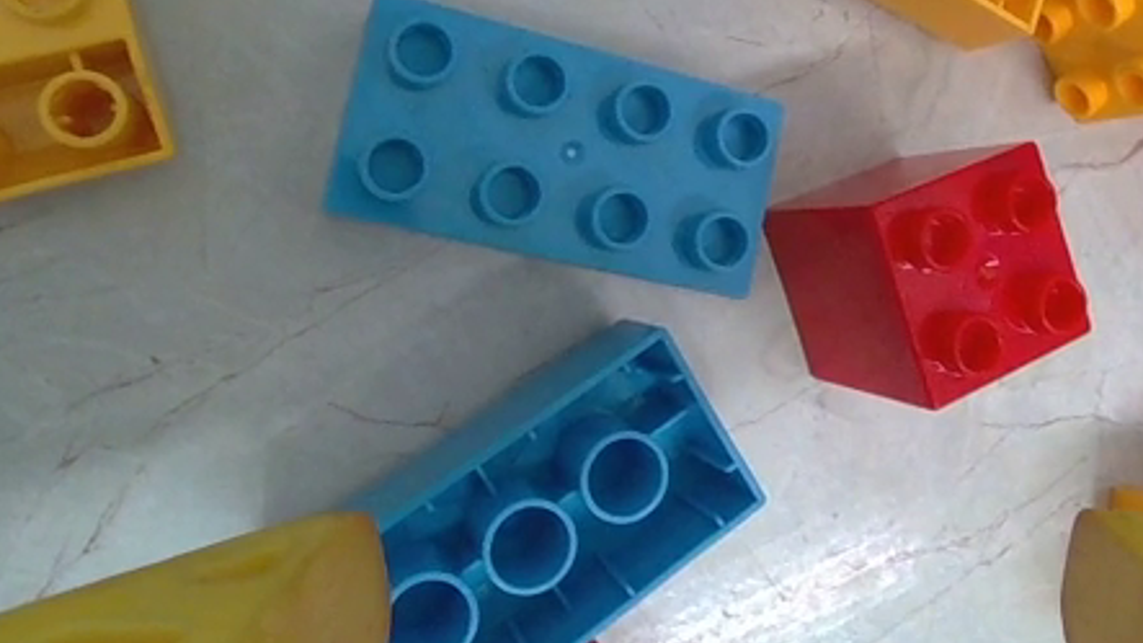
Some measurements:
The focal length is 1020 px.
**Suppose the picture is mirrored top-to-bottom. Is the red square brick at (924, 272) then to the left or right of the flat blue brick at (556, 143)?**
Right

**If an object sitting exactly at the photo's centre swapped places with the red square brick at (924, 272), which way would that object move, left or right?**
Right

